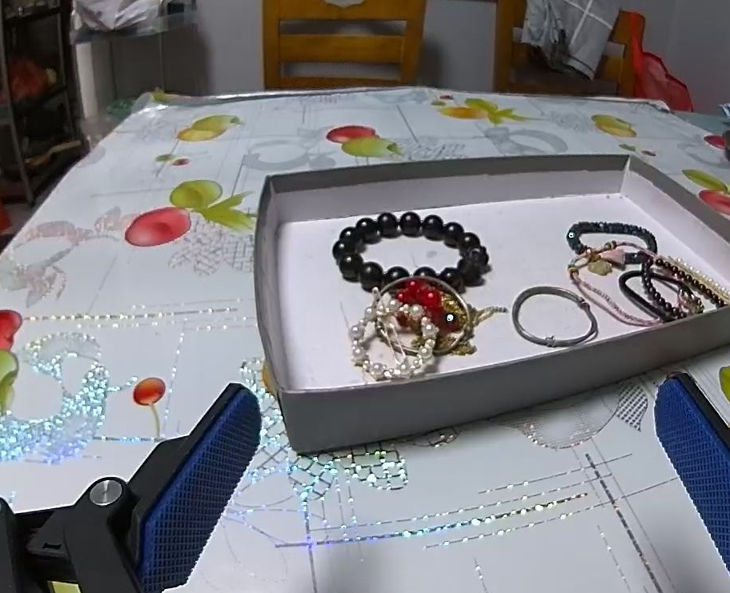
**Question:** Given the surface at (388, 282) and the surface at (298, 174), return the one closer to the camera.
**Answer:** Weighing the surface at (388, 282) against the surface at (298, 174) for camera distance, the nearer is the surface at (388, 282).

**Question:** Depth-wise, how much farther is the surface at (335, 201) than the surface at (390, 559)?
**Answer:** Along the viewing axis, the surface at (335, 201) lies beyond the surface at (390, 559) by 18.0 cm.

**Question:** What's the z-distance of the surface at (582, 74) from the camera?
**Answer:** The range from the camera to the surface at (582, 74) is 110.4 cm.

**Question:** Along the viewing direction, how far away is the surface at (223, 545)?
**Answer:** From the viewpoint of this photo, the surface at (223, 545) is 15.9 cm away.

**Question:** Measure the surface at (582, 74) to the surface at (388, 282), straight line.
**Answer:** The real-world distance between the surface at (582, 74) and the surface at (388, 282) is approximately 115.2 cm.

**Question:** The surface at (676, 218) is how far from the camera?
**Answer:** In this image, the depth of the surface at (676, 218) is roughly 31.5 cm.

**Question:** Distance, the surface at (335, 201) to the surface at (676, 218)?
**Answer:** A straight line from the surface at (335, 201) to the surface at (676, 218) would be 25.5 cm long.

